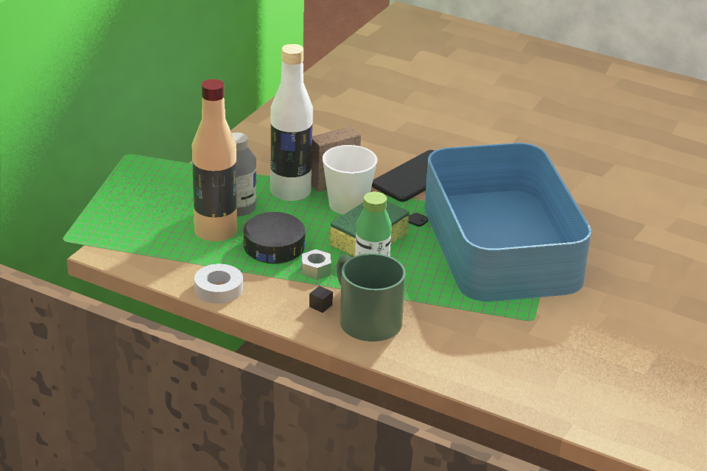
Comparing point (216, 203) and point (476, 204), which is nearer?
point (216, 203)

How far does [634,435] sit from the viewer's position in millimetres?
1757

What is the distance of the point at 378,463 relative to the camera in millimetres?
1485

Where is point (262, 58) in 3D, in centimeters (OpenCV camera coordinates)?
(-17.1, -33.4, 279.3)

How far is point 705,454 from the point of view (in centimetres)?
173.3

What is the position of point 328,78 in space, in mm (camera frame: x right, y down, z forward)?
(-41, -263, 2483)

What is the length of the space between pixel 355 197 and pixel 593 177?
386 millimetres

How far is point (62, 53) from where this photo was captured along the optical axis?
2.223m

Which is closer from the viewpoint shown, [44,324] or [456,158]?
[44,324]

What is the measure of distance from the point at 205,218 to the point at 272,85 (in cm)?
86.0

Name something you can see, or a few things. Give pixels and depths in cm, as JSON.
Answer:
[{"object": "bottle", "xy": [214, 168], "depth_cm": 200.0}, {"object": "bin", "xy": [506, 215], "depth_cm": 214.1}]

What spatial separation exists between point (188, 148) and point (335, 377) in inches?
24.73

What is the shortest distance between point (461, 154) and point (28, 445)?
75.9cm

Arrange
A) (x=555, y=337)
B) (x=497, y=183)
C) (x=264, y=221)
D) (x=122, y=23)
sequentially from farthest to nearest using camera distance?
(x=122, y=23) → (x=497, y=183) → (x=264, y=221) → (x=555, y=337)

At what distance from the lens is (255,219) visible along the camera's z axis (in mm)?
2051

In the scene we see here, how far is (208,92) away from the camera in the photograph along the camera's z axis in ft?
6.406

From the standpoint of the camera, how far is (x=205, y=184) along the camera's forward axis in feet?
6.612

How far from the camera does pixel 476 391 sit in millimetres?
1815
